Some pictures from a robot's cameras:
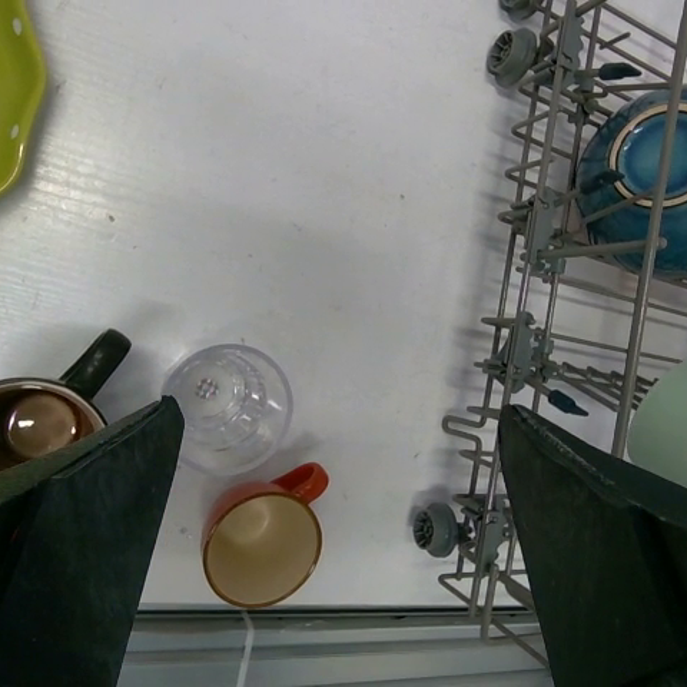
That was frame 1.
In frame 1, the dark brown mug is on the left.
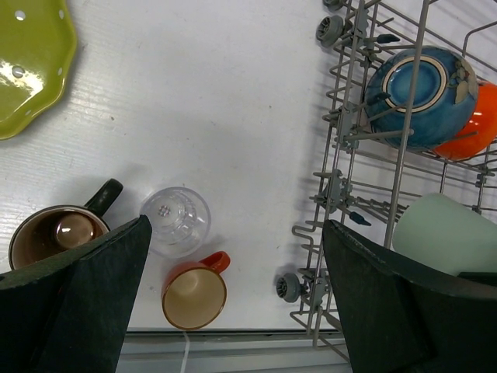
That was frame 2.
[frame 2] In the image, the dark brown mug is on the left.
